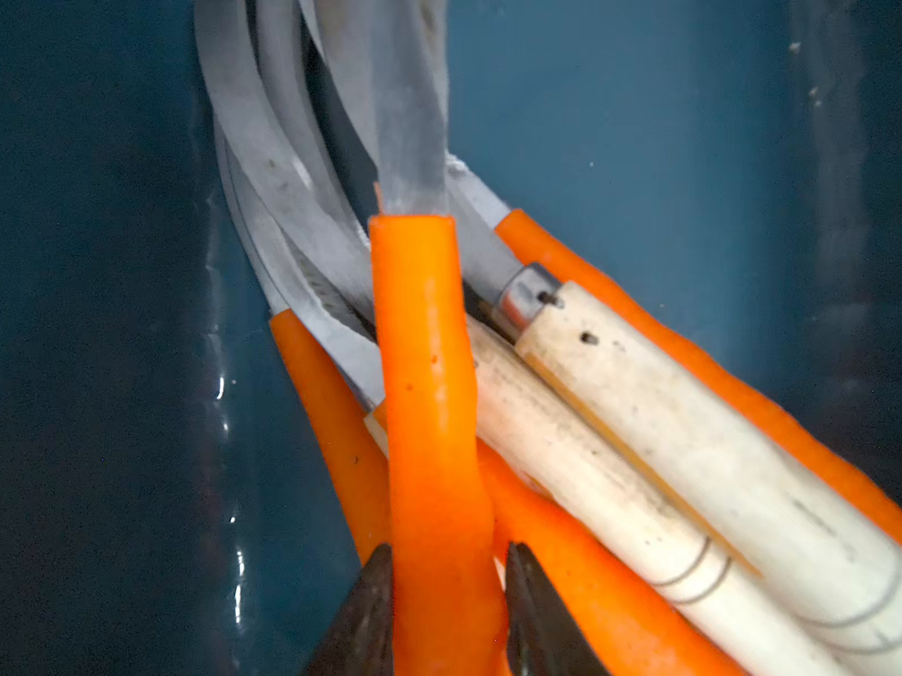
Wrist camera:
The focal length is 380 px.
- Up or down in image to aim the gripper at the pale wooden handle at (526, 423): up
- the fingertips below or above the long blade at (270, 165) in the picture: below
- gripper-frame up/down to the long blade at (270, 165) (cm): up by 8.1
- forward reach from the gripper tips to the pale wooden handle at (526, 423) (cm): 1.1
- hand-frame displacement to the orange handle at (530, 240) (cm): right by 2.2, then up by 6.4, then forward by 4.4
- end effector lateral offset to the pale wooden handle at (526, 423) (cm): right by 1.9
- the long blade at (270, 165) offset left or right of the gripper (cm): left by 5.2
